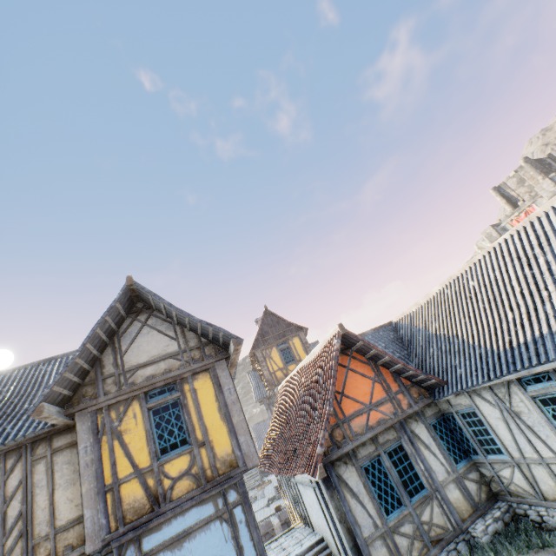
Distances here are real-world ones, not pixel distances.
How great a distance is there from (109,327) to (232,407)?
4.26 m

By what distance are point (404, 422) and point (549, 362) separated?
425 centimetres

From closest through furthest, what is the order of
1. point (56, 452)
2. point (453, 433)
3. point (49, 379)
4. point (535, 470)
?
point (535, 470)
point (56, 452)
point (453, 433)
point (49, 379)

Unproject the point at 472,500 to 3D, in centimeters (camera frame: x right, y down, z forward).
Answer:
(543, 623, 777)

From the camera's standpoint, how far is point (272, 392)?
70.3ft

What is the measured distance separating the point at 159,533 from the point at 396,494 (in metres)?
6.03

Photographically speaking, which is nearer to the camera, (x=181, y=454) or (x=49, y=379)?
(x=181, y=454)

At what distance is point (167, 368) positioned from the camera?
8273 mm

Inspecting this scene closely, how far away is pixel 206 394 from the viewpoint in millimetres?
8148

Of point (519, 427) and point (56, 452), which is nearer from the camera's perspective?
point (519, 427)

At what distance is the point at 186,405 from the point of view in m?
7.86

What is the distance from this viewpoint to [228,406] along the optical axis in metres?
8.10

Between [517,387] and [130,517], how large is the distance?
967cm

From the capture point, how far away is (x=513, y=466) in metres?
7.29

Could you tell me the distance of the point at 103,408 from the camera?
7422 mm

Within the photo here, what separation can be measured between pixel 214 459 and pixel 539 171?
4723 centimetres

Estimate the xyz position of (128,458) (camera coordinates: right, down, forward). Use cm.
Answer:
(-376, 452, 698)

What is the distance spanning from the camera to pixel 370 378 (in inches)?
336

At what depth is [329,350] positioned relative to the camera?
8672 millimetres

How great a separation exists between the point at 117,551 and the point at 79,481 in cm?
217

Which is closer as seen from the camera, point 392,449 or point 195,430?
point 195,430

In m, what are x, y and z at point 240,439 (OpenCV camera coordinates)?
(-1.05, 4.48, 7.72)

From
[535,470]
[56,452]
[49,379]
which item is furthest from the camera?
[49,379]
